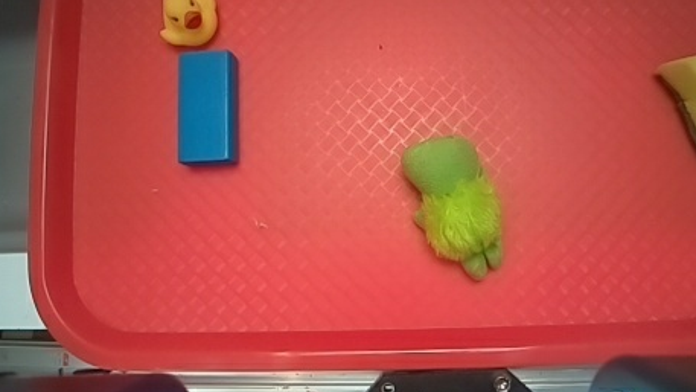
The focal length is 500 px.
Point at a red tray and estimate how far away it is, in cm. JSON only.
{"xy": [587, 293], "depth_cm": 27.0}
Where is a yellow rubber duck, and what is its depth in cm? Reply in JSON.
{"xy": [189, 16], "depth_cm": 27.0}
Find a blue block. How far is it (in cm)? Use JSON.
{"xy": [207, 107], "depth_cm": 27.0}
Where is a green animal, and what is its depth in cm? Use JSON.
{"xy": [454, 203], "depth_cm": 25.3}
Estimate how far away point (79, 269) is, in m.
0.280
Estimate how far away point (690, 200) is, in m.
0.272
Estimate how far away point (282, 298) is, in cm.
27.4
